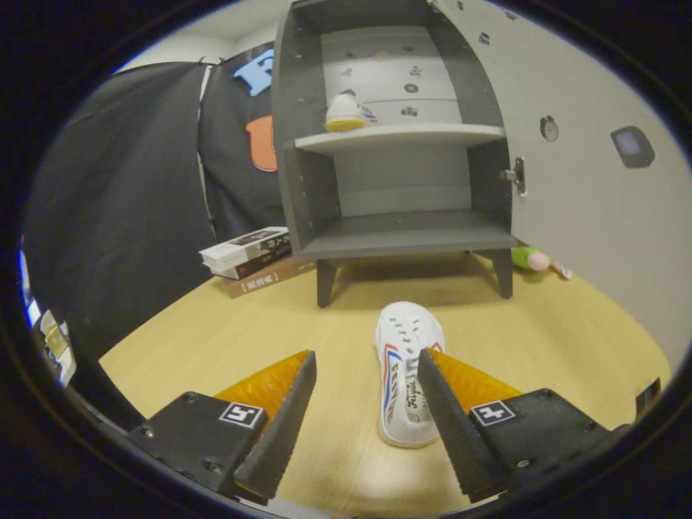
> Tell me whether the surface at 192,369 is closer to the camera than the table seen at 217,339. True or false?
True
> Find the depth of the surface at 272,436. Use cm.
~5.9 centimeters
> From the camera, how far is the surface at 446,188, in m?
~0.505 meters
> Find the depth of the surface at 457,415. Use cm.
~6.5 centimeters
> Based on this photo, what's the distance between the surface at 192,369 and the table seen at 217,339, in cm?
~8.8 centimeters
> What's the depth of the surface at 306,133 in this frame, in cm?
~37.0 centimeters
